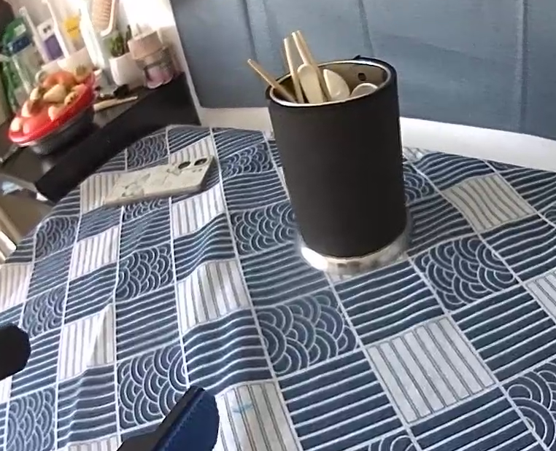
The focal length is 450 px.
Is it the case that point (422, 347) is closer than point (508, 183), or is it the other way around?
point (422, 347)

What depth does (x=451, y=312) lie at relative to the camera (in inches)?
13.26

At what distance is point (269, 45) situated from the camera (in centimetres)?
65.4

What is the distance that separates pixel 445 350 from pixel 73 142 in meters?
0.66

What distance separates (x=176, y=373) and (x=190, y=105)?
60.5cm

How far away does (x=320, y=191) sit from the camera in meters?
0.37

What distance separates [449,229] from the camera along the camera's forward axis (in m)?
0.41

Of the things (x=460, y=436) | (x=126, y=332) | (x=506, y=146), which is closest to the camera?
(x=460, y=436)

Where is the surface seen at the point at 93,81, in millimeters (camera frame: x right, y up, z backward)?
(-326, 243, -696)

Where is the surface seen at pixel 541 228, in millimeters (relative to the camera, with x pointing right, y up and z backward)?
(253, 1, -382)

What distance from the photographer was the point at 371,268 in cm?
39.8

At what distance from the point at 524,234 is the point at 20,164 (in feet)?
2.65

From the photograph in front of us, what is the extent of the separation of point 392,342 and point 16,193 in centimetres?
105.5

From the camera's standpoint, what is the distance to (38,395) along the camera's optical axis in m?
0.38

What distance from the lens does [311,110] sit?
12.60 inches

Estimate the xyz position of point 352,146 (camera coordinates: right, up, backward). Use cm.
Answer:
(5.5, 6.1, -33.5)

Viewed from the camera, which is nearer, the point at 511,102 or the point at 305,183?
the point at 305,183

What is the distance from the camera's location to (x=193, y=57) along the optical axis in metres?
0.78

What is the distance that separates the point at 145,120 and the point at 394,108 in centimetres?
55.3

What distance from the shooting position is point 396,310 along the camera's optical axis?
0.35 m

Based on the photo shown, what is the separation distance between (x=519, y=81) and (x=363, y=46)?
211 mm

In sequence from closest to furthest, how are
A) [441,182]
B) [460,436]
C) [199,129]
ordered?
[460,436] < [441,182] < [199,129]

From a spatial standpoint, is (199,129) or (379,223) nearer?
(379,223)
